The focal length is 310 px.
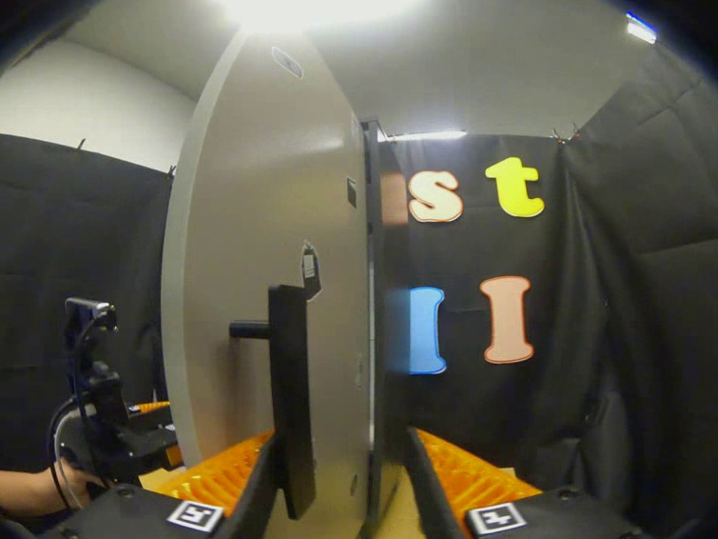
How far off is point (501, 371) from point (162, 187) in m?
1.570

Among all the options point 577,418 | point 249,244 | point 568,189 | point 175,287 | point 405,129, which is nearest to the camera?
point 175,287

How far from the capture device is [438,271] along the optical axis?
0.849m

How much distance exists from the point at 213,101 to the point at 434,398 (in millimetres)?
854

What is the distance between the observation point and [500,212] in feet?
2.830

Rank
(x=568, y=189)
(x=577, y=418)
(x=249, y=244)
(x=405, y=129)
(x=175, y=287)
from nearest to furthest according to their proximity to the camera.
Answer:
1. (x=175, y=287)
2. (x=249, y=244)
3. (x=577, y=418)
4. (x=568, y=189)
5. (x=405, y=129)

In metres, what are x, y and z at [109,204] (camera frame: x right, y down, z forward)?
(-1.210, -0.418, 1.094)

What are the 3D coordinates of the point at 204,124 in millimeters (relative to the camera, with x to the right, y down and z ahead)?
(-84, -96, 137)

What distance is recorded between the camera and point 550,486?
56.0 centimetres

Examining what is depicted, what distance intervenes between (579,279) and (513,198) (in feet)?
1.155

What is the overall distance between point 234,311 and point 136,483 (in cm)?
24.2

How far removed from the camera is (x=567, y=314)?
730mm

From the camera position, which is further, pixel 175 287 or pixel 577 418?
pixel 577 418

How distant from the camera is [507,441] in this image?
26.42 inches

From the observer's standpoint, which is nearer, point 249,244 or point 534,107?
point 249,244

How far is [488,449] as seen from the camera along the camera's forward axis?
67.6 cm

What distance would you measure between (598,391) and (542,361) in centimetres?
22.5

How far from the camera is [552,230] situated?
80.9 centimetres

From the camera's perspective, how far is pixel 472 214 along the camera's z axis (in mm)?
879

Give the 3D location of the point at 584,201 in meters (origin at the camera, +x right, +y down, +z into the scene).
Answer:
(0.717, -0.275, 0.758)

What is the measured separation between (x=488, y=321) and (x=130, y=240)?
1.440 metres

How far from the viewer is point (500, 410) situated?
2.313 feet
